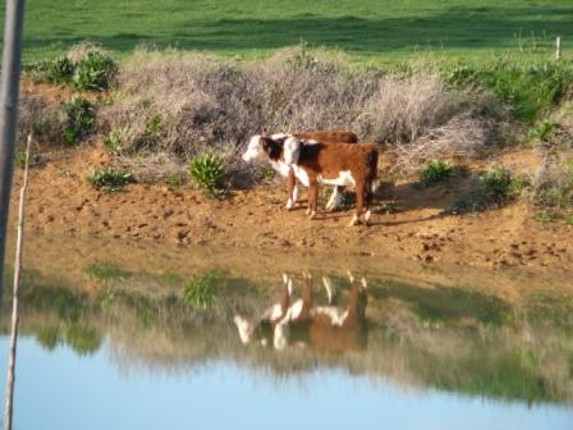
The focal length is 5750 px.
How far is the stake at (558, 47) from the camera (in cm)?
8800.0
